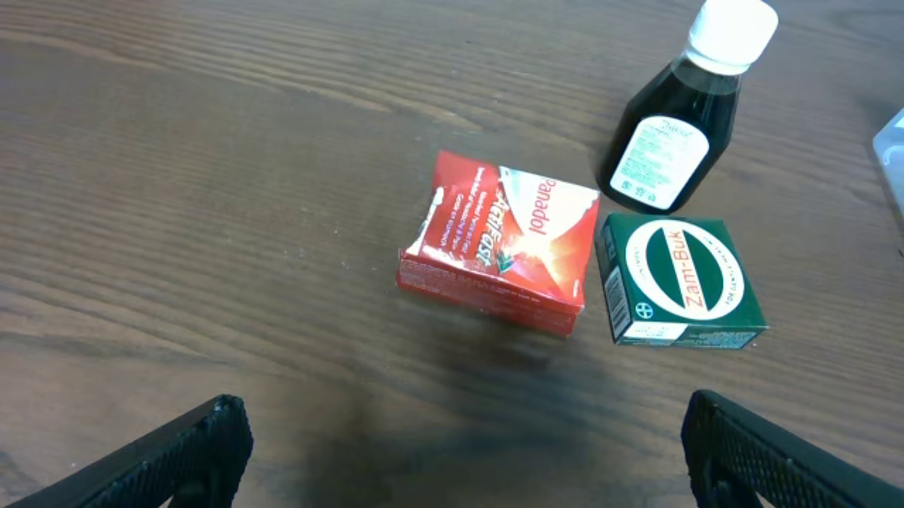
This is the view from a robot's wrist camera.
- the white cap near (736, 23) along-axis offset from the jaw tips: 13.9 cm.
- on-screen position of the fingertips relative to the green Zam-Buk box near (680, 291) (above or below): Below.
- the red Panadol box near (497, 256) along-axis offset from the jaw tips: 11.4 cm.
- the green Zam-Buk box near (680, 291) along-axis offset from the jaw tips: 11.1 cm.
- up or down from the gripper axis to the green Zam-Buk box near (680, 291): Down.
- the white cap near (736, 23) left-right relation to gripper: Right.
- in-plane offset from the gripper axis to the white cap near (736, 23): Right 11.6 cm / up 7.6 cm.
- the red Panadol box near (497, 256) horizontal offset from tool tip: Right 2.0 cm.
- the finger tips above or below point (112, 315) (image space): Below.
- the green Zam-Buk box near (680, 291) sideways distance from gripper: Right 10.4 cm.
